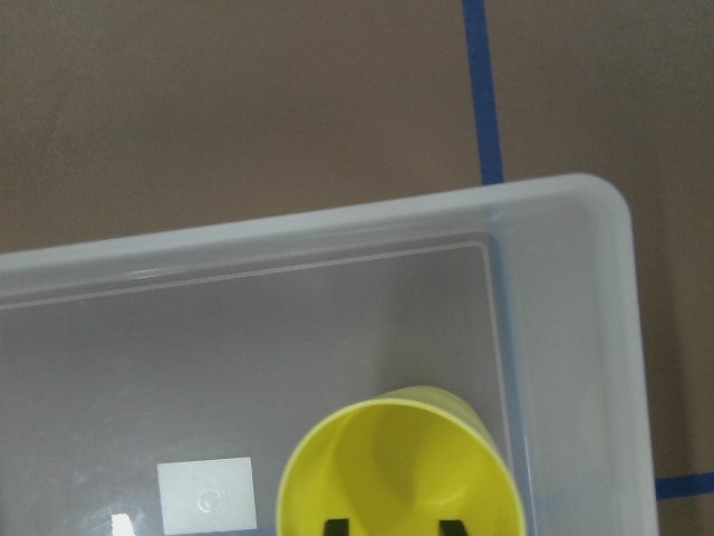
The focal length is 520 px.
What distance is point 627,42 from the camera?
238mm

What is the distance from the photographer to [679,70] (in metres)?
0.238

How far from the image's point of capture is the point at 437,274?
0.794 ft

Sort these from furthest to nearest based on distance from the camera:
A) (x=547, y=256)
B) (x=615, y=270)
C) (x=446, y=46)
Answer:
(x=446, y=46), (x=547, y=256), (x=615, y=270)

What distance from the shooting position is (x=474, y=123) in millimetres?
240

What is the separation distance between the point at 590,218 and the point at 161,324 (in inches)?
7.46

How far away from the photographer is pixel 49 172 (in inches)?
9.57

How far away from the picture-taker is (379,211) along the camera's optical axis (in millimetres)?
147

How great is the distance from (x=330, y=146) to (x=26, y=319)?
0.165 m

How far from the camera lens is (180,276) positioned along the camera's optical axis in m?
0.243

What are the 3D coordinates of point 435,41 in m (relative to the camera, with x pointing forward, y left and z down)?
(0.239, -0.036, -0.106)

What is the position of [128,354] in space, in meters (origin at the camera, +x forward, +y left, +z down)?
(0.245, 0.108, 0.039)

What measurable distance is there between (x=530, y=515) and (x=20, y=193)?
0.932ft

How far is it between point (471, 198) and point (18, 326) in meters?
0.221

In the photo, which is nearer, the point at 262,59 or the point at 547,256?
the point at 547,256

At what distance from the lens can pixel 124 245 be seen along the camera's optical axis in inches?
5.69

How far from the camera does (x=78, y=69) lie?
0.793 feet

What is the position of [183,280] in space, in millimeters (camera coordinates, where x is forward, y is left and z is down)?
(243, 81, 5)

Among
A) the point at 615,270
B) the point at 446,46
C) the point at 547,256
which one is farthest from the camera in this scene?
the point at 446,46

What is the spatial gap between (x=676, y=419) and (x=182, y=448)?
0.768ft

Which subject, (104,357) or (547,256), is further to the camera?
(104,357)

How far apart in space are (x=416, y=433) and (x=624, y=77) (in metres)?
0.189

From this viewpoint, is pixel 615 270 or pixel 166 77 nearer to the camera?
pixel 615 270
